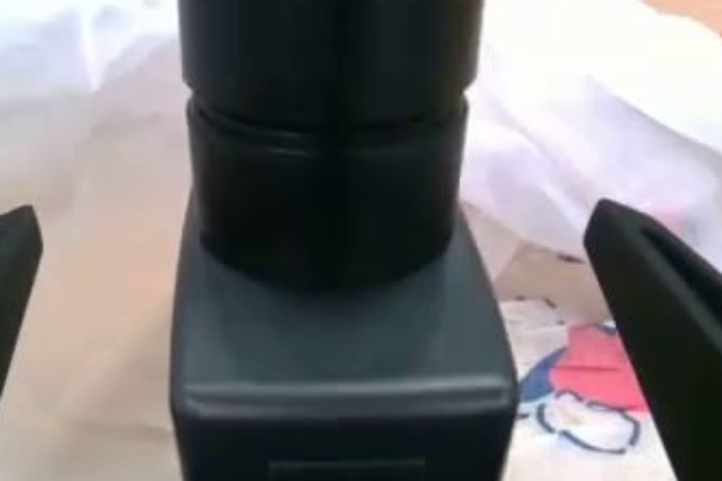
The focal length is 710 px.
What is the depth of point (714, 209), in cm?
19.0
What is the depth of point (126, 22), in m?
0.136
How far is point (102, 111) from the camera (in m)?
0.147
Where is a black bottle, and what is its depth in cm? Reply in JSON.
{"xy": [343, 367], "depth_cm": 6.4}
